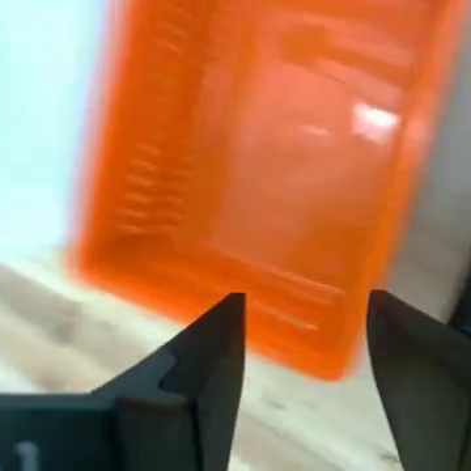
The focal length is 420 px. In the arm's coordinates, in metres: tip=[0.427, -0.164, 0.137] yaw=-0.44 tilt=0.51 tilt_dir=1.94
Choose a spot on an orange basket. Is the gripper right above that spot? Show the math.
Orange basket: at (271, 104)
Where the gripper would land: (378, 266)
Offset right in the picture ~ -0.056 m
Offset up in the picture ~ 0.091 m
Picture right, in the arm's axes = (cos(yaw), sin(yaw)) = (cos(-0.44), sin(-0.44)) = (0.905, -0.426)
Picture up, in the arm's axes = (-sin(yaw), cos(yaw)) = (0.426, 0.905)
Move = offset right * picture right + offset up * picture up = -0.056 * (0.905, -0.426) + 0.091 * (0.426, 0.905) = (-0.012, 0.106) m
Goal = tip + move = (0.427, -0.164) + (-0.012, 0.106) = (0.415, -0.058) m
Distance to move = sqrt((-0.012)**2 + 0.106**2) = 0.107 m
Lined up (within 0.02 m)? 0.107 >= 0.02, so no
